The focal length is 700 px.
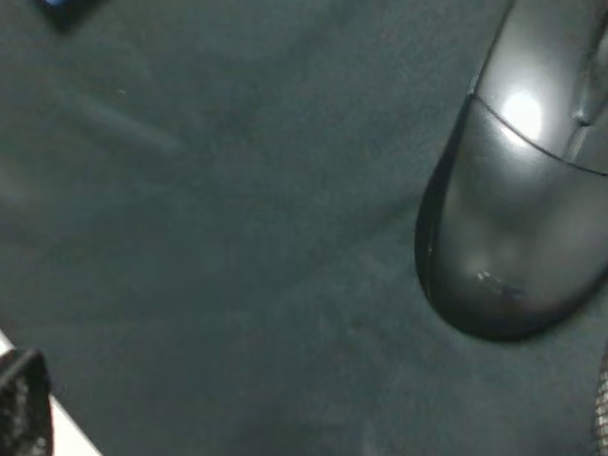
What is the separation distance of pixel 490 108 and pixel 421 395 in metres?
0.09

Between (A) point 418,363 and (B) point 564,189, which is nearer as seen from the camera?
(B) point 564,189

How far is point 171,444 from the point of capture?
23.8 centimetres

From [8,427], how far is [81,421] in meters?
0.15

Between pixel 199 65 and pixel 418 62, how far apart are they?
0.231 ft

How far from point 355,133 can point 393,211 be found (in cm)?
2.8

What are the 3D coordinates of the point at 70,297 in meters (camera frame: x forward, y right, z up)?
(0.240, -0.079, -0.023)

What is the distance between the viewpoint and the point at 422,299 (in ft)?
0.73

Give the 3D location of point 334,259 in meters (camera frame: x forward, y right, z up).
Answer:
(0.228, 0.010, -0.010)

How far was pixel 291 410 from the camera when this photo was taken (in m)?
0.23

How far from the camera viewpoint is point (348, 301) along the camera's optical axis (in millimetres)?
228

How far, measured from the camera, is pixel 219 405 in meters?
0.24

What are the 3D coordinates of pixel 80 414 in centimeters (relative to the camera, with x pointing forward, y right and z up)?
(24.2, -7.6, -6.3)

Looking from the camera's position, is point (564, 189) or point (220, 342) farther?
point (220, 342)

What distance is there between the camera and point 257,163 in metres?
0.23

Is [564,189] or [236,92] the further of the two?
[236,92]

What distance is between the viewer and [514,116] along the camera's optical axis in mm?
193

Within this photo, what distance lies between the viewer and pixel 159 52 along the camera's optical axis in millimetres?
231

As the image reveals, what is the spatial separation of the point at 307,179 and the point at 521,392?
0.309 feet

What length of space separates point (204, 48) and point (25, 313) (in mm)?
109

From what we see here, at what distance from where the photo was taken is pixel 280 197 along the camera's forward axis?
0.752 feet
